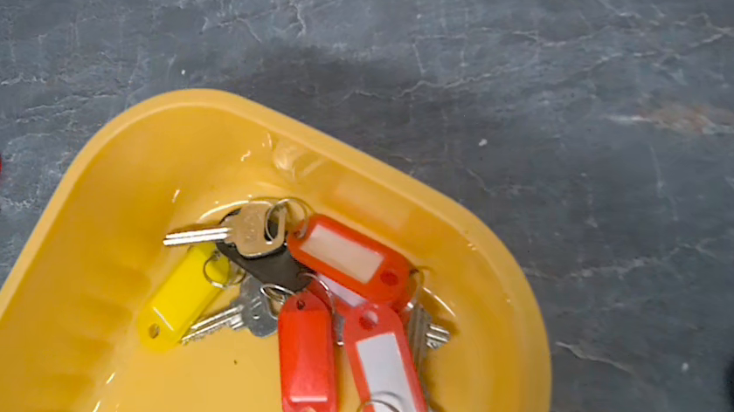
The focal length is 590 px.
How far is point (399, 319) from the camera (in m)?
0.21
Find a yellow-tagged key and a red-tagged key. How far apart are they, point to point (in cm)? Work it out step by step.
Yellow-tagged key: at (196, 282), depth ≈ 24.2 cm
Red-tagged key: at (307, 318), depth ≈ 21.8 cm
Gap in the image plane ≈ 4.6 cm
Depth gap = 24.2 − 21.8 = 2.4 cm
Distance = √(gap in the image plane² + depth gap²) = √(4.6² + 2.4²) = 5.2 cm
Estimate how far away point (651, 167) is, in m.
0.21
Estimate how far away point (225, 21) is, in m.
0.27
